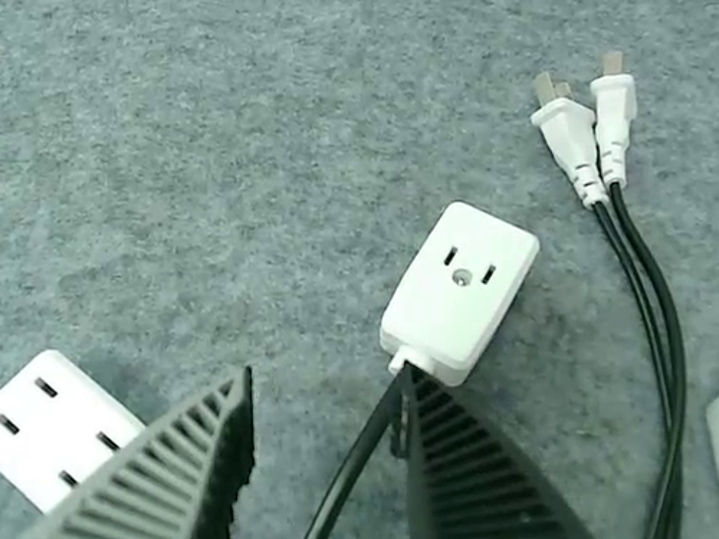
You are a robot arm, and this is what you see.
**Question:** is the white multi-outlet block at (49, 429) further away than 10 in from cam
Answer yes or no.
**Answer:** No.

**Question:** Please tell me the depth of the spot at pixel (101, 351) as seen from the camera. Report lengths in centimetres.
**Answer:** 15.9

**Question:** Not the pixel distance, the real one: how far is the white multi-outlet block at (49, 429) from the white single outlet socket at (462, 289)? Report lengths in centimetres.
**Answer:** 9.7

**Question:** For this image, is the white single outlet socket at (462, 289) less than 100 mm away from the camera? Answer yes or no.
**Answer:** No.

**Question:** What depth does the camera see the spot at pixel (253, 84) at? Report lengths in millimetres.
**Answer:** 194

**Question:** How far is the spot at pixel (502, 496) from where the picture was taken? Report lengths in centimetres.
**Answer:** 9.3

